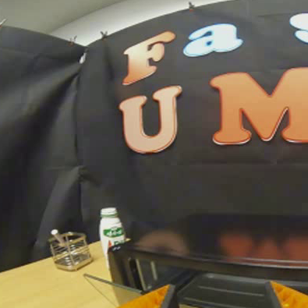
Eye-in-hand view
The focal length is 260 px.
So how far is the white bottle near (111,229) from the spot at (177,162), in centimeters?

43.5 centimeters.

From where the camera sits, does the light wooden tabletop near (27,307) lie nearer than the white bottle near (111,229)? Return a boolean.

True

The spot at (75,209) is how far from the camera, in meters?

1.250 meters.

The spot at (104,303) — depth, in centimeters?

42.5 centimeters.

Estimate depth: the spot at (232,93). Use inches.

32.0 inches.

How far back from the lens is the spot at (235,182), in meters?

0.812 meters.

